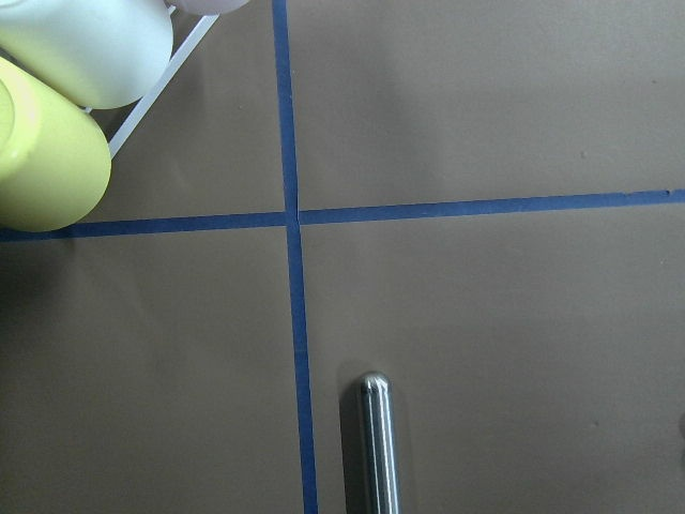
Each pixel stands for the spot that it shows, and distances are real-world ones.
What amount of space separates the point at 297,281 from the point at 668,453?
0.292 metres

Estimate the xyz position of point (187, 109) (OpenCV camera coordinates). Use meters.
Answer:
(-0.106, -0.103, 0.342)

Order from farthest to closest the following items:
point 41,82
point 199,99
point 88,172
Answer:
point 199,99
point 88,172
point 41,82

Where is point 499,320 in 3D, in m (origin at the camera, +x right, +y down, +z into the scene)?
(0.109, 0.043, 0.349)

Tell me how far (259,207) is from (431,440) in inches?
8.01

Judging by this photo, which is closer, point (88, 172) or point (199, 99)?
point (88, 172)

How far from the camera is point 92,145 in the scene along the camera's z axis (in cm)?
25.0

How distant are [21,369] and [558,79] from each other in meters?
0.423

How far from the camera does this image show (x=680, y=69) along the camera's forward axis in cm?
34.6

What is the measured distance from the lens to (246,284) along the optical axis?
34.6 cm

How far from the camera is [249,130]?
1.125 ft

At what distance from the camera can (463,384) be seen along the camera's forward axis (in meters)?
0.350

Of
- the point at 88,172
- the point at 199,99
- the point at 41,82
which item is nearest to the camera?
the point at 41,82

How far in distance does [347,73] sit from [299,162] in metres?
0.069

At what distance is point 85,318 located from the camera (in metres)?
0.345

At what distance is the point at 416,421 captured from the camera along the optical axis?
350 millimetres

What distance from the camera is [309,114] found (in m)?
0.343

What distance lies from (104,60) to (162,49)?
0.108ft

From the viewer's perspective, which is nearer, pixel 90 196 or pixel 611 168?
pixel 90 196

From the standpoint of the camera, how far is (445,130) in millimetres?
345

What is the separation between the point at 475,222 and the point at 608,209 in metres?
0.094

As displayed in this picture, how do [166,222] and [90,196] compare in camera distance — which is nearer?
[90,196]

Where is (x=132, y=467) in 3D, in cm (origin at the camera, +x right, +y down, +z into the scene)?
(-14.7, 14.5, 34.7)
